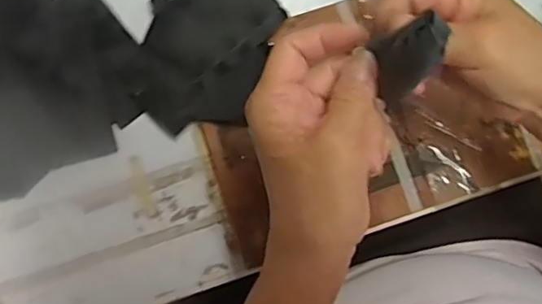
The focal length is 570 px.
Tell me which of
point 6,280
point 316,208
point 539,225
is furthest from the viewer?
point 539,225

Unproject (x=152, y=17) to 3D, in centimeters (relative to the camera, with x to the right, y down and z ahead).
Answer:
(-9.7, -11.1, 45.5)

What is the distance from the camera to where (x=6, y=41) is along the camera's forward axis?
0.446m

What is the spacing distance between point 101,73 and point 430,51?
29.9 cm

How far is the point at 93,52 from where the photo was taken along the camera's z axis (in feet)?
1.480

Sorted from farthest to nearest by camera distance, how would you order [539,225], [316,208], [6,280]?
[539,225], [6,280], [316,208]

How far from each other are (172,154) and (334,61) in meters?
0.203

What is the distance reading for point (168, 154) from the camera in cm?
45.5

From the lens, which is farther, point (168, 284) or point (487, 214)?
point (487, 214)

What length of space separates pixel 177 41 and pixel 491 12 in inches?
9.56

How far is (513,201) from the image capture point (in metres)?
0.494

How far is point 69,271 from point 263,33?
0.772 feet

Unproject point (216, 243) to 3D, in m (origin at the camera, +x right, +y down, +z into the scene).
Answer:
(-0.042, 0.069, 0.450)

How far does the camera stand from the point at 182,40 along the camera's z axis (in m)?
0.440

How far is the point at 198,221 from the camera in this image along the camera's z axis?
1.478 ft

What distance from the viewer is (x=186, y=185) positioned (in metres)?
0.452

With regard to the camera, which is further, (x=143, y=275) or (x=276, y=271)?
(x=143, y=275)

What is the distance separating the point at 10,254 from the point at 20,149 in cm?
7.9

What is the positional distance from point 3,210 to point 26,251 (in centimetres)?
3.7

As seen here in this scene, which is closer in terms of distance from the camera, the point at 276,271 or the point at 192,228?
the point at 276,271

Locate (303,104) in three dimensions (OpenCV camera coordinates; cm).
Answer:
(1.6, -2.4, 28.1)

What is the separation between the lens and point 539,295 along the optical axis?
42.1cm

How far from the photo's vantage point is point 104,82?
45.0cm
